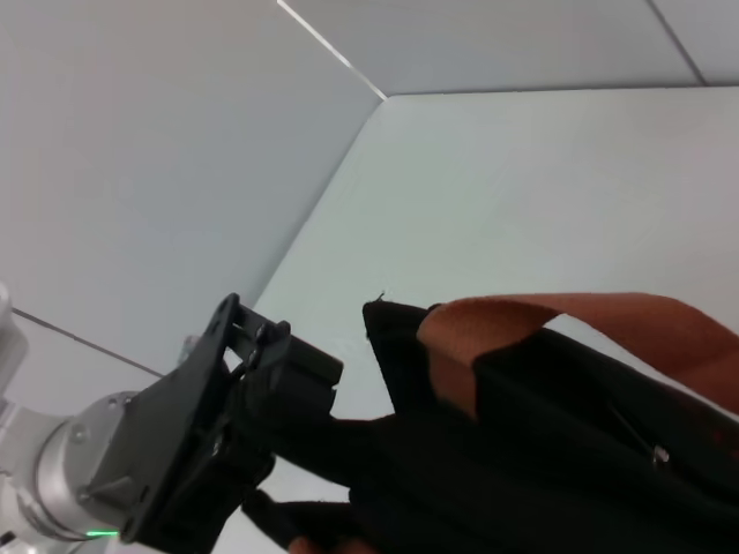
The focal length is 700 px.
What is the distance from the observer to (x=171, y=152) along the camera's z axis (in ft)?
2.365

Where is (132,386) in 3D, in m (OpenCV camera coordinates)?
(-0.262, 0.115, 0.754)

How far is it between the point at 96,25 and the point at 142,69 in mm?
55

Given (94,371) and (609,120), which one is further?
(94,371)

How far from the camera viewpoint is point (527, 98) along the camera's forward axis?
0.629 metres

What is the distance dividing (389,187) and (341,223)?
0.070 m

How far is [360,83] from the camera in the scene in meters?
0.821

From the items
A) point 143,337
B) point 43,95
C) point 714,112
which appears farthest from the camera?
point 143,337

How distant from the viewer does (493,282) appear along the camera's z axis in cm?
54.0

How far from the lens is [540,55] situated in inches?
22.49

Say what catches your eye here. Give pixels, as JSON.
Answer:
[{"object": "small silver glint", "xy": [658, 455]}, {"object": "handle", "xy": [520, 319]}]

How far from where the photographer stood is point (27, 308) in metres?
0.677

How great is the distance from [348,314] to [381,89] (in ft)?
0.974

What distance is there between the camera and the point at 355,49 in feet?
2.452

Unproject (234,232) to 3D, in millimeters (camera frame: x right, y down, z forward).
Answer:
(-158, -51, 778)

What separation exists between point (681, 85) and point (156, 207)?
1.641 feet

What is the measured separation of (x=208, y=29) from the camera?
2.345 feet
